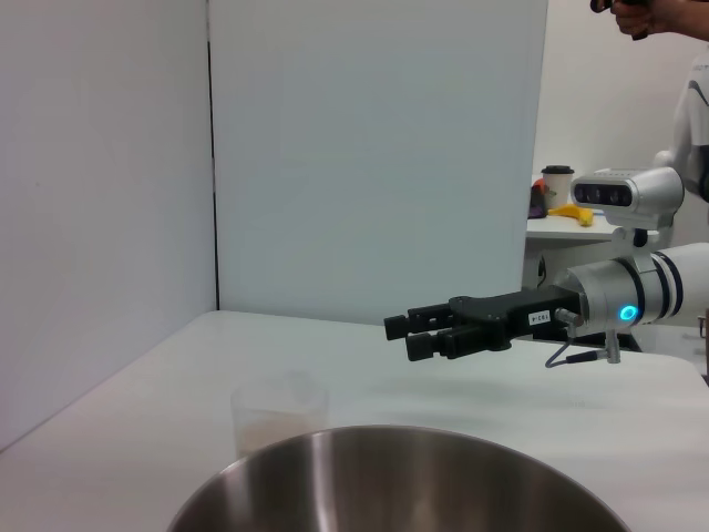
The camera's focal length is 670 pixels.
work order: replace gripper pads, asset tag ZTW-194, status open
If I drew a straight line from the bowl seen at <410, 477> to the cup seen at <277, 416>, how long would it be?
Close to 104 mm.
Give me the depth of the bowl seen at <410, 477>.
It's roughly 426 mm from the lens.
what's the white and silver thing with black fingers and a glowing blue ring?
it's a robot arm with a gripper on the end.
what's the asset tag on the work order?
it's ZTW-194
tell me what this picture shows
a robot arm reaches over a white table with a clear cup and a shiny metal bowl on it.
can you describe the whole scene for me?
a robot arm with a black gripper comes in from the right over a white table, with a see-through cup and a big metal container near the front. plain pale panels stand behind and to the left of the table. in the background on the right there's a lidded cup and something yellow on another surface, and someone's hand shows at the top.
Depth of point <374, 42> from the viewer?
About 804 mm from the camera.
